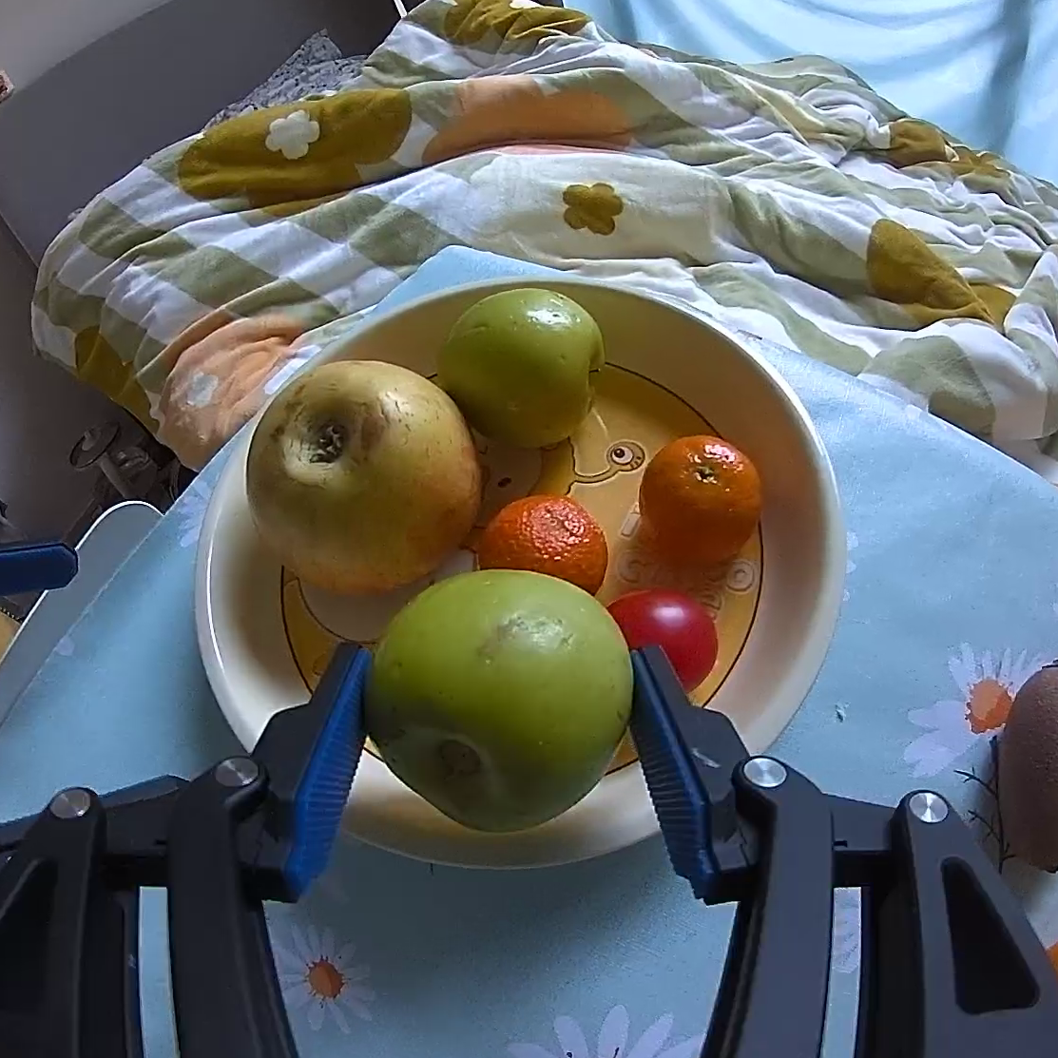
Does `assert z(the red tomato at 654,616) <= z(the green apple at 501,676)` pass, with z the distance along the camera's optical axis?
no

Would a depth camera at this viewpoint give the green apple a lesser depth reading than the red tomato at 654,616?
yes

